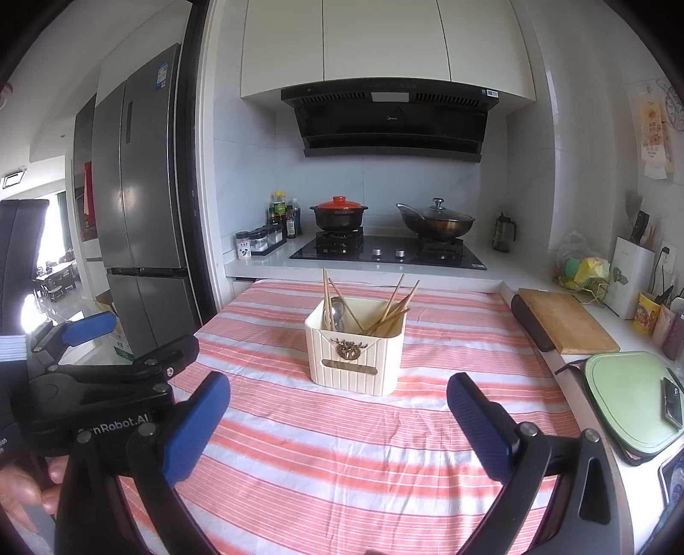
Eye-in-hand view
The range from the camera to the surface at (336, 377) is 44.8 centimetres.
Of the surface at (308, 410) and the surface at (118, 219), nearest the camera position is the surface at (308, 410).
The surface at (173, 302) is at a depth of 106.3 centimetres.
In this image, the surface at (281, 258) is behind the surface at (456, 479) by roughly 74.5 centimetres.
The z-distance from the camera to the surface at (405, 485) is 27.6 centimetres.
